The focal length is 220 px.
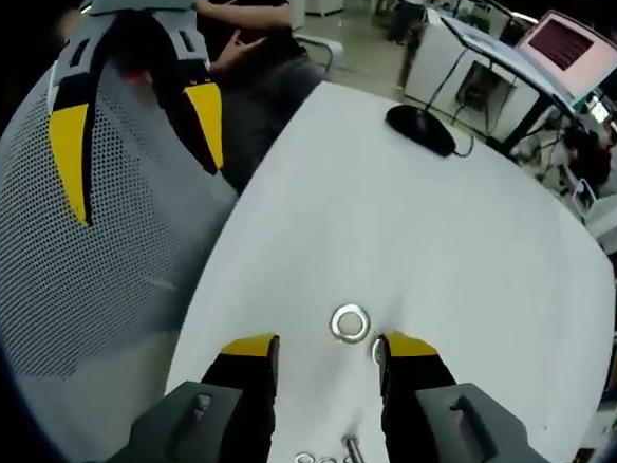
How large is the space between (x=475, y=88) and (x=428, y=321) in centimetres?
209.6

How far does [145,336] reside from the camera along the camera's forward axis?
0.571ft

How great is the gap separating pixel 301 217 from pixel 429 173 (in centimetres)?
17.7

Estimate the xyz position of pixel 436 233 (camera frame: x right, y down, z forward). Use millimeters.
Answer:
(144, 1, 223)

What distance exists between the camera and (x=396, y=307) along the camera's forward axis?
193 millimetres

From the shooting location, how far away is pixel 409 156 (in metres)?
0.266

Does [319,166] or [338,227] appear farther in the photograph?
[319,166]

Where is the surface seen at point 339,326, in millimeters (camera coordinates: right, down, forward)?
(27, 84, 187)

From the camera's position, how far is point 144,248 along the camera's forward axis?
16.3 centimetres

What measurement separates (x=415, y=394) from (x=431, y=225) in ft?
0.706

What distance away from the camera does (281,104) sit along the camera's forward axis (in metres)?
0.636

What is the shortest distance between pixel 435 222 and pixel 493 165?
8.06 inches

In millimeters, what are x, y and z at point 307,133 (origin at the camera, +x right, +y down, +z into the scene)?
(-2, -129, 277)

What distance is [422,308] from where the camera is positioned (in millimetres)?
192

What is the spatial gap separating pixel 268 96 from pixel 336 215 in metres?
0.594

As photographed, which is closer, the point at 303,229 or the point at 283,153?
the point at 303,229

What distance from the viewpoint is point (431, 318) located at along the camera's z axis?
0.187 m

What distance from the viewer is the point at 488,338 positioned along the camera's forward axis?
0.173 meters

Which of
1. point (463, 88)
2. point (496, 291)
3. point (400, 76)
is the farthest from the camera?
point (400, 76)

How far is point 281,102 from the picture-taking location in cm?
63.5

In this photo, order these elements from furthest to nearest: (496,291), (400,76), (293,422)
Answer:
(400,76) > (496,291) > (293,422)

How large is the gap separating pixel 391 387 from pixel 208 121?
0.133 meters

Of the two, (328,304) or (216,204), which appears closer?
(328,304)
